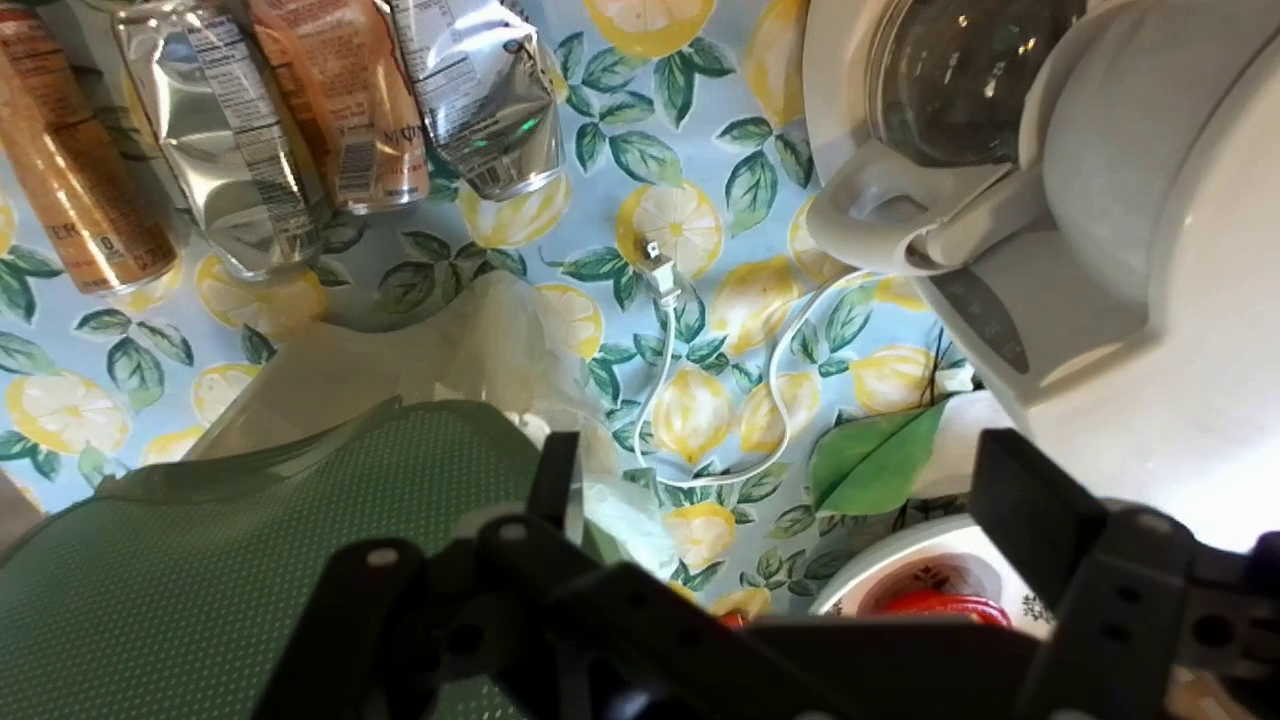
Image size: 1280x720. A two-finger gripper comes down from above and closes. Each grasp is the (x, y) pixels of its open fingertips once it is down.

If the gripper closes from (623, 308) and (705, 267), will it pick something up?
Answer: Yes

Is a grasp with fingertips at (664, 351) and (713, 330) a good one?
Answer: No

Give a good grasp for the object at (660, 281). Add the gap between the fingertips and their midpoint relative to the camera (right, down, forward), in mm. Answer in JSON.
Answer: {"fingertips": [[636, 295], [687, 272]], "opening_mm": 41, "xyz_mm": [12, -59, 536]}

